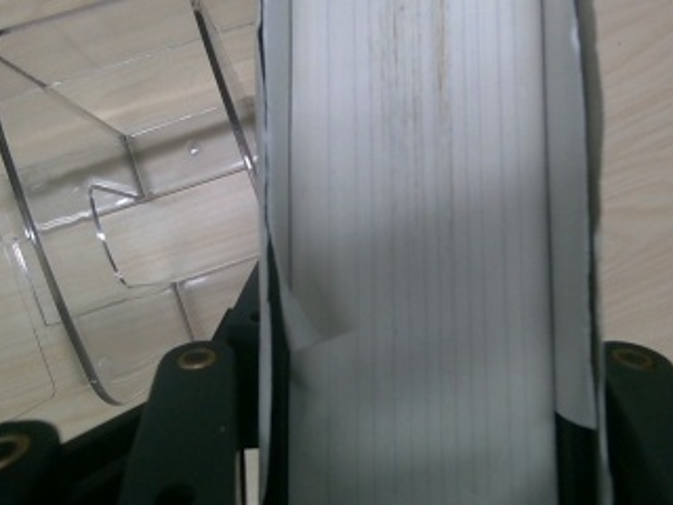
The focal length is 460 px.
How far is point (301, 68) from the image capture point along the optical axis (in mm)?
69

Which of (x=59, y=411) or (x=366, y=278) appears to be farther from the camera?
(x=59, y=411)

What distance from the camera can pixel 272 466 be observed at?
0.220ft

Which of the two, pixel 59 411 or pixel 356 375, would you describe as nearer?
pixel 356 375

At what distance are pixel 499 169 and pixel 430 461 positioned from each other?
0.045m

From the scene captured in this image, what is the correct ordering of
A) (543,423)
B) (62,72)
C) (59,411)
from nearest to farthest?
(543,423), (62,72), (59,411)

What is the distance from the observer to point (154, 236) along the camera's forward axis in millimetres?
291

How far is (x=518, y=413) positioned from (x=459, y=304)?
18 millimetres

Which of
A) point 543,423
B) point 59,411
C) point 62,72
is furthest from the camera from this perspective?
point 59,411

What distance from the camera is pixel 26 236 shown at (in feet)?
0.939

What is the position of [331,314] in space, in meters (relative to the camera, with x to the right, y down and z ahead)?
(-0.001, 0.009, 0.069)

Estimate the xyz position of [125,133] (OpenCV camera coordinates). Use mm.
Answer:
(-134, -75, 289)

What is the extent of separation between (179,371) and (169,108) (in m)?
0.259

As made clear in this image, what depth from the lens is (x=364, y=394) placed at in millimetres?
68

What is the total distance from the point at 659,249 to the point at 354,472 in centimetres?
32.2

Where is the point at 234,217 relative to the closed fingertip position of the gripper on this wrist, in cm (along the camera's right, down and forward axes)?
(-7.6, -3.0, 18.0)

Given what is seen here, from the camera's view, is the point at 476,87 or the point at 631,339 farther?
the point at 631,339

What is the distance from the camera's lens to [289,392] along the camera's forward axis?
0.069 meters

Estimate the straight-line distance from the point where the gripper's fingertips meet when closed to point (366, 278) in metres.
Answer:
0.045

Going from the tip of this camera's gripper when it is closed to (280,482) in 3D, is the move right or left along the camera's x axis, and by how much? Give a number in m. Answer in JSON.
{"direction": "left", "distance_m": 0.019}

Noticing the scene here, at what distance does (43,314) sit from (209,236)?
0.115 metres

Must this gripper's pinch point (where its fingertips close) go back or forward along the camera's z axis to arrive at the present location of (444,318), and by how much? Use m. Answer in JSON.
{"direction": "back", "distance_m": 0.045}

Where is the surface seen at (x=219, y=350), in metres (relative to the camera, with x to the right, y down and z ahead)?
(-0.020, 0.016, 0.077)

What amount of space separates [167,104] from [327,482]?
0.912 feet

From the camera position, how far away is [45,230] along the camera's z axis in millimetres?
287

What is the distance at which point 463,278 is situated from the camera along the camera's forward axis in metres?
0.069

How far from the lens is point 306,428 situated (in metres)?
0.069
